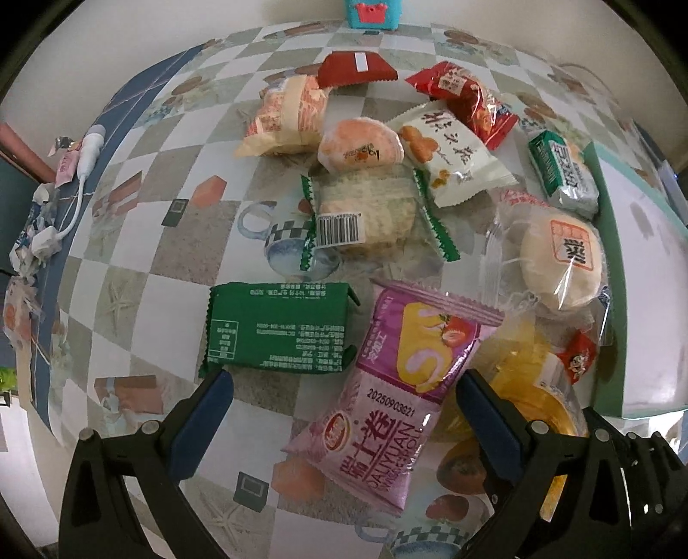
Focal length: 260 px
Q1. If you stuck a marker halfway between the pink cake-roll packet at x=386, y=413 and the green packet at x=280, y=329, which side of the marker would the green packet at x=280, y=329 be on, left or right?
A1. left

Q2. Cutting away the image from the top down, is the pink cake-roll packet at x=386, y=413 gone before the green packet at x=280, y=329?
A2. no

Q3. To keep the pink cake-roll packet at x=386, y=413 from colliding with the green packet at x=280, y=329, which sideways direction in the image should it not be moved, left or right?
A3. left

